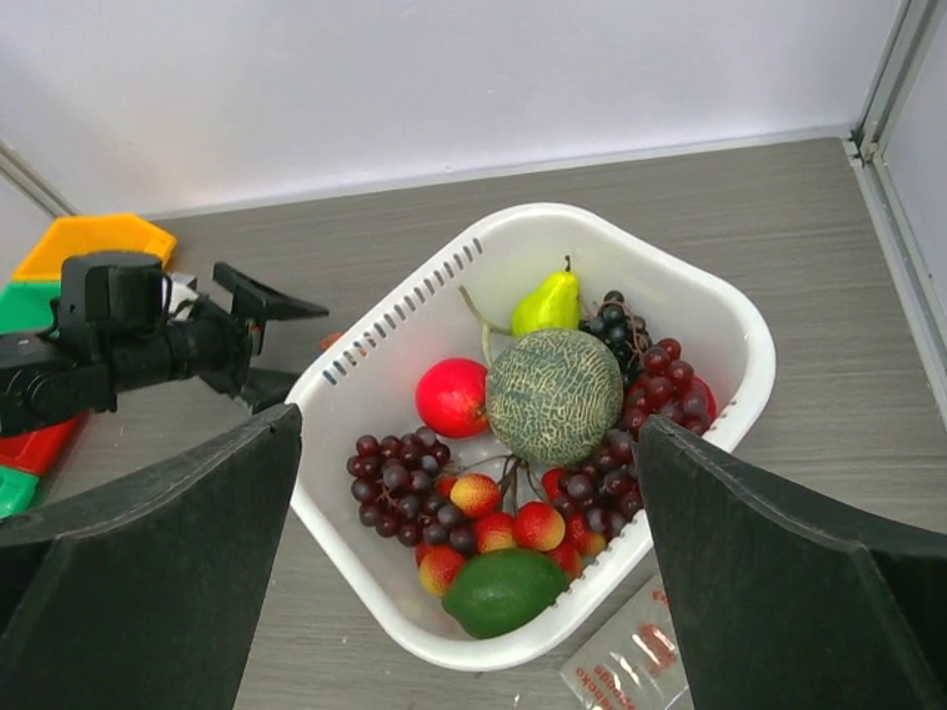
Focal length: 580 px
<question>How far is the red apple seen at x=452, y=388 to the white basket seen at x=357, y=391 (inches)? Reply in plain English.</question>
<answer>approx 3.3 inches</answer>
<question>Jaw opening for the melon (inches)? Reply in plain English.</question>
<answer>roughly 4.4 inches</answer>
